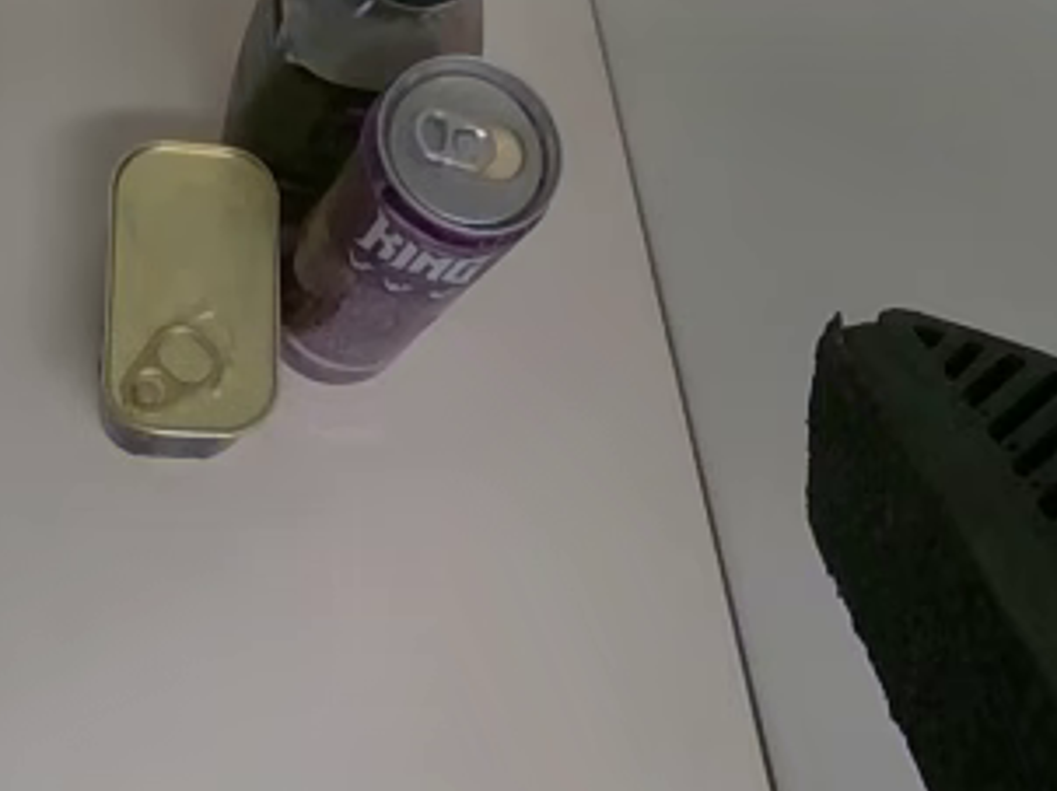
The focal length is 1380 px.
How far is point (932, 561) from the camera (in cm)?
8.8
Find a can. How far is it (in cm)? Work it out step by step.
Pixel: (446, 183)
Edge pixels: (348, 165), (470, 286)
Span in pixels = √((470 - 348)² + (286 - 165)²) = 172 px
Actual span ≈ 5.0 cm
Depth = focal length × actual span / span in pixels = 1380 × 5.0 / 172 = 40.1 cm
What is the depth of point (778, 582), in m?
0.505
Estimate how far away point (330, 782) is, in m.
0.456
